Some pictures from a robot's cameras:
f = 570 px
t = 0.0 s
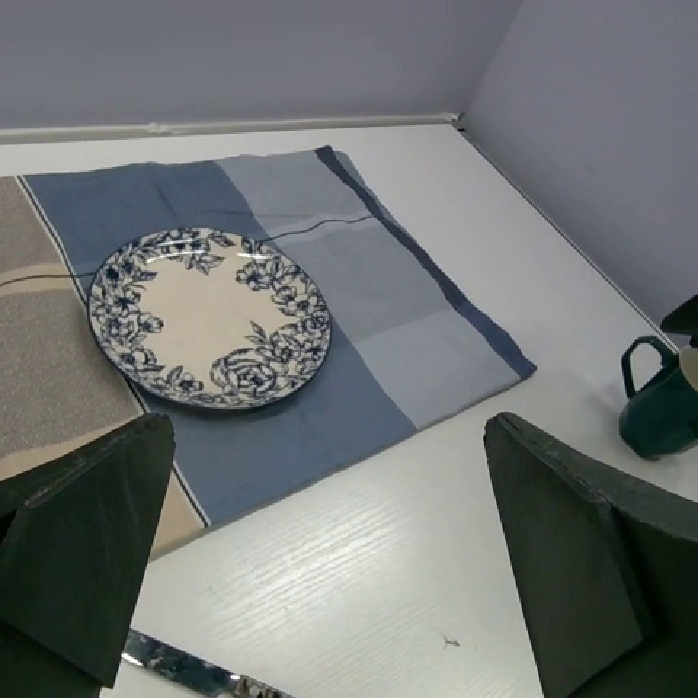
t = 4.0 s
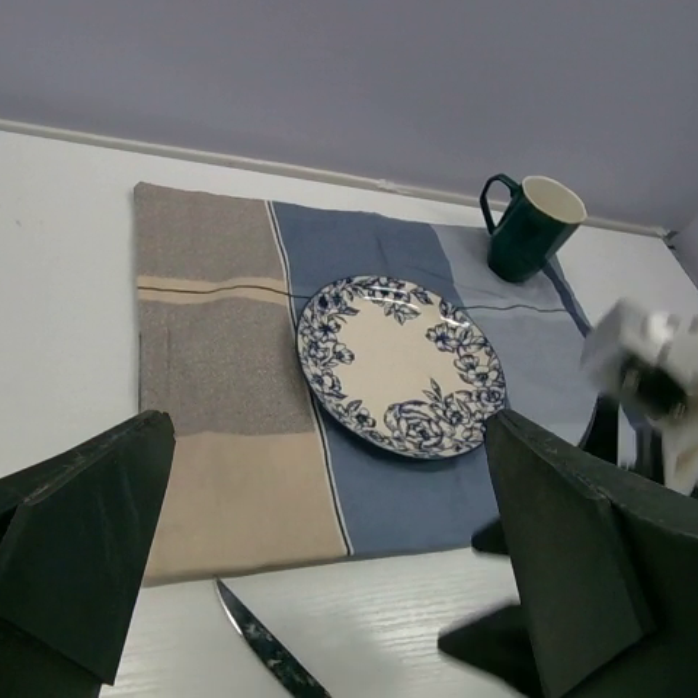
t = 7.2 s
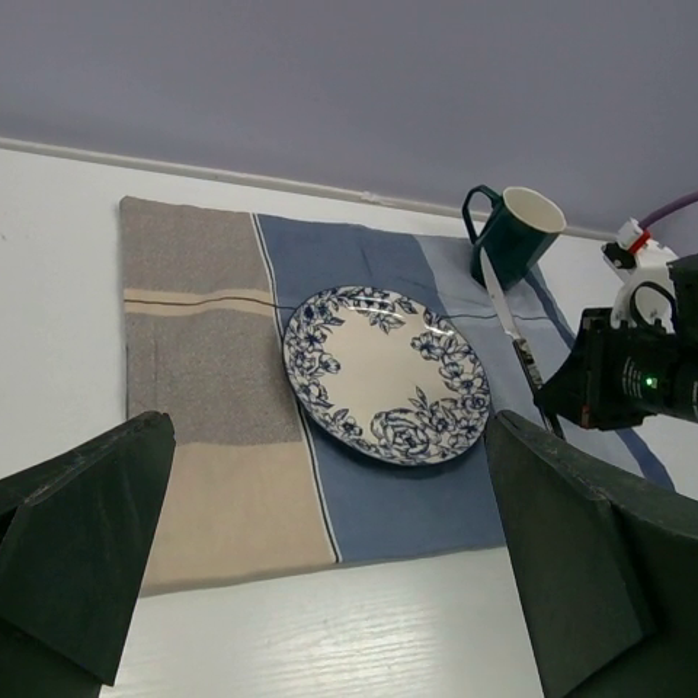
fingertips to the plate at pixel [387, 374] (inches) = 16.5
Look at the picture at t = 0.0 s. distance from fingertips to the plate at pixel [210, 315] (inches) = 15.8
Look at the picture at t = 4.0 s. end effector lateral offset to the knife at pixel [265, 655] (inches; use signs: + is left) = 2.0
